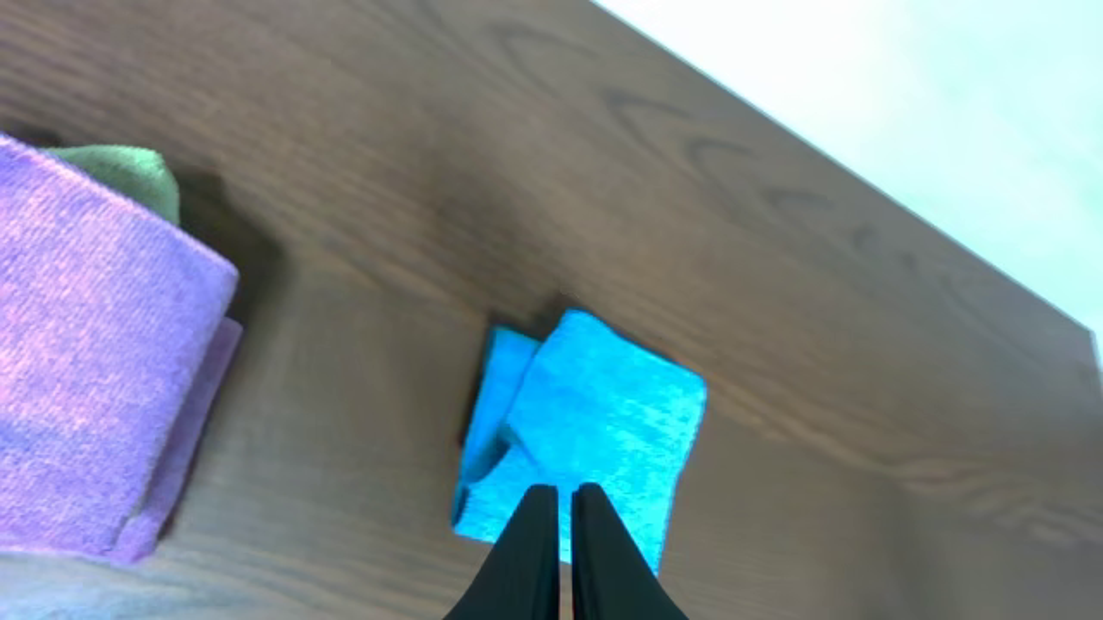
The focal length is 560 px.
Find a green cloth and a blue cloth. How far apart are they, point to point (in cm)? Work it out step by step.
Green cloth: at (128, 169), depth ≈ 24.4 cm
Blue cloth: at (588, 405), depth ≈ 35.2 cm
Difference across the image ≈ 24.2 cm
Depth difference = 35.2 − 24.4 = 10.8 cm
Total distance = √(difference across the image² + depth difference²) = √(24.2² + 10.8²) = 26.5 cm
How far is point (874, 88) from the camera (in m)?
0.571
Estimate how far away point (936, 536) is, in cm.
53.9
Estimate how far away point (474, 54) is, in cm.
44.2
